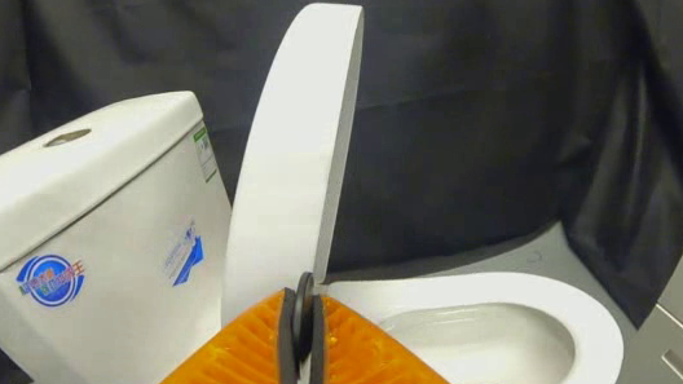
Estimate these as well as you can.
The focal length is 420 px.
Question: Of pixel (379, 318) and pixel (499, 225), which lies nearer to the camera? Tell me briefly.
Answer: Pixel (379, 318) is in front.

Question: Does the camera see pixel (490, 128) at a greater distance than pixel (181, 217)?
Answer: Yes.

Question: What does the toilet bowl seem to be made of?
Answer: The toilet bowl seems to be made of glazed ceramic.

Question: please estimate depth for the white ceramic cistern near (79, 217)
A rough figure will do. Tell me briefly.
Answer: Close to 24 cm.

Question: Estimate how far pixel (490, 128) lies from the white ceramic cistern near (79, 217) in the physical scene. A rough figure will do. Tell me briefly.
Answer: The distance is about 107 cm.

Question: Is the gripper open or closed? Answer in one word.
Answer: Closed

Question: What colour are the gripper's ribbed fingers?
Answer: The gripper's ribbed fingers are orange.

